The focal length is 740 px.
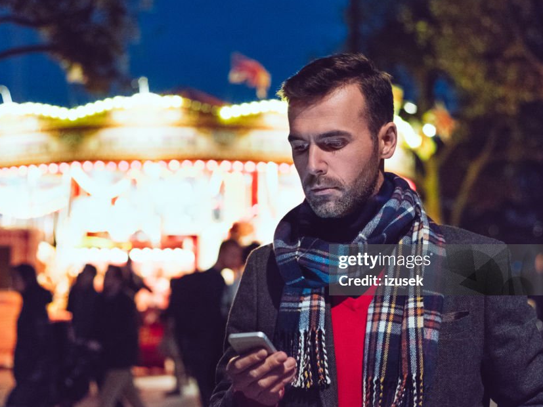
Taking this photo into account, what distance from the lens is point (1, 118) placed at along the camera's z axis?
12575 mm

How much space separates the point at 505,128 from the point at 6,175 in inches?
745

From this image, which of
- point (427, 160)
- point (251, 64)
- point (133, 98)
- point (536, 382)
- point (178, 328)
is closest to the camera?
point (536, 382)

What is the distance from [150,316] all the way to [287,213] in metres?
11.6

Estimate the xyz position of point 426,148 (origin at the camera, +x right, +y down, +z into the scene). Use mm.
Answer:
(3203, -1134, 15369)

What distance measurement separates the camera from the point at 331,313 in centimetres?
216

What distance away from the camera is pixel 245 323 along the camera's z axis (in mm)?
2259

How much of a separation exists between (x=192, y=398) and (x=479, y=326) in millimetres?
9388

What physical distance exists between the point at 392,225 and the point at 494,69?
48.0 feet

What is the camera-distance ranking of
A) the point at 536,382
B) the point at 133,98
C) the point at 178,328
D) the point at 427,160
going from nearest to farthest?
1. the point at 536,382
2. the point at 178,328
3. the point at 133,98
4. the point at 427,160

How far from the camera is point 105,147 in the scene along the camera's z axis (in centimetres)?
1201

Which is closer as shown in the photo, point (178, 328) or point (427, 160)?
point (178, 328)

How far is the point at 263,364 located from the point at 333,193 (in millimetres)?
560

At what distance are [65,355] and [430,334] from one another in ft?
20.0

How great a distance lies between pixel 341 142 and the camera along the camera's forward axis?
2.16 meters

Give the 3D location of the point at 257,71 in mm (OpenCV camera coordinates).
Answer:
(-309, -2824, 15811)

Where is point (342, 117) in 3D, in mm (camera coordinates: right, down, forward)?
(207, -250, 2162)

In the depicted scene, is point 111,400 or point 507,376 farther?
point 111,400

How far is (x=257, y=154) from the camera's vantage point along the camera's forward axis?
12263mm

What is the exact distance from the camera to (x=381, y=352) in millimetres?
2077

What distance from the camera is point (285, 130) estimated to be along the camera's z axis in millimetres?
12342

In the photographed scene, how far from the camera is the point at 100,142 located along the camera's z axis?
12061 millimetres

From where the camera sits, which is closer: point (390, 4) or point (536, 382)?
point (536, 382)
